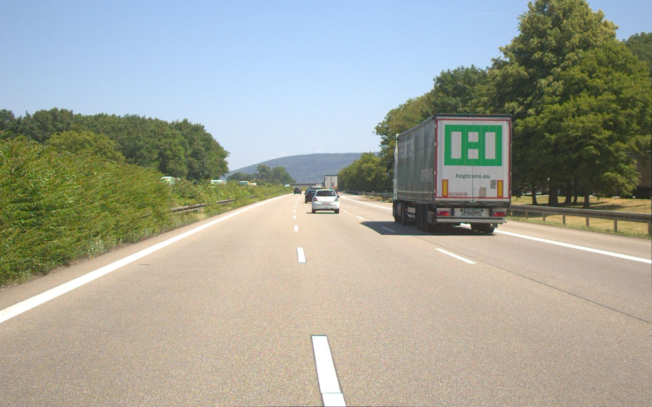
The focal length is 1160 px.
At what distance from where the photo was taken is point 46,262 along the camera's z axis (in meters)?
19.8

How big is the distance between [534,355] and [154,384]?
3.65 metres

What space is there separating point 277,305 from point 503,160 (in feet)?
76.0

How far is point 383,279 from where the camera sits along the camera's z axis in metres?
19.5

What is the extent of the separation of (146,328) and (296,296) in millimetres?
4088

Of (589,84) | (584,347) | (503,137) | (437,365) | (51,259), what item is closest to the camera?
(437,365)

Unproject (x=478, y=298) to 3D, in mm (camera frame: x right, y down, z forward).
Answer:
(2166, 1376, 16231)

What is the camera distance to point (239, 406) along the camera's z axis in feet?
26.6

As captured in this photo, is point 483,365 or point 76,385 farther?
point 483,365

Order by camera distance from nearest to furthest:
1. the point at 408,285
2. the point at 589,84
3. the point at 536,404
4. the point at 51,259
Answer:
1. the point at 536,404
2. the point at 408,285
3. the point at 51,259
4. the point at 589,84

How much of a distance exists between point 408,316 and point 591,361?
377 cm

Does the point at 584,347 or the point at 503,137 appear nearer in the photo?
the point at 584,347

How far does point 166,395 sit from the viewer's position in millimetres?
8536

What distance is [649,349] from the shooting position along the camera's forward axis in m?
11.2

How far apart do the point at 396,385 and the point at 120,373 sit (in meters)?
2.28

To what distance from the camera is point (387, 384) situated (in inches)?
357

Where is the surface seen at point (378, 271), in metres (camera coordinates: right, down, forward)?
(0.99, 1.32, 21.33)

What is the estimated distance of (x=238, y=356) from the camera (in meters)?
10.5

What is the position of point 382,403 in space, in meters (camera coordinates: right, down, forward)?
(0.42, 1.45, 8.33)

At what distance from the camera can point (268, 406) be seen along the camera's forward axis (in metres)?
8.17

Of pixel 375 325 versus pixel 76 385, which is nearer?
pixel 76 385

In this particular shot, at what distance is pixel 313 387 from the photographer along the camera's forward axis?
8952 millimetres

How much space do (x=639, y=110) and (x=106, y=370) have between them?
232ft
